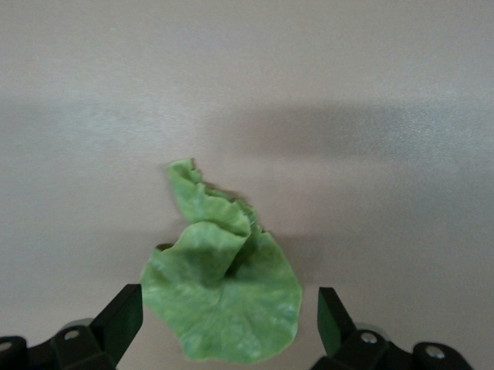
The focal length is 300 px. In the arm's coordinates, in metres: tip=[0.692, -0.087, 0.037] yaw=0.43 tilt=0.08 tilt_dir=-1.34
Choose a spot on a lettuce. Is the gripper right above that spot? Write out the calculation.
Lettuce: at (219, 270)
Spot straight below the gripper: (235, 270)
Gap right in the picture ≈ -0.010 m
Gap up in the picture ≈ 0.002 m
Picture right, in the arm's axes = (cos(yaw), sin(yaw)) = (cos(0.43), sin(0.43)) = (0.909, 0.417)
Picture up, in the arm's axes = (-sin(yaw), cos(yaw)) = (-0.417, 0.909)
Move = gap right * picture right + gap up * picture up = -0.010 * (0.909, 0.417) + 0.002 * (-0.417, 0.909) = (-0.010, -0.002) m
New position = tip + move = (0.692, -0.087) + (-0.010, -0.002) = (0.682, -0.089) m
Distance to move = sqrt((-0.010)^2 + (-0.002)^2) = 0.010 m
Lined up (within 0.02 m)? 0.010 < 0.02, so yes
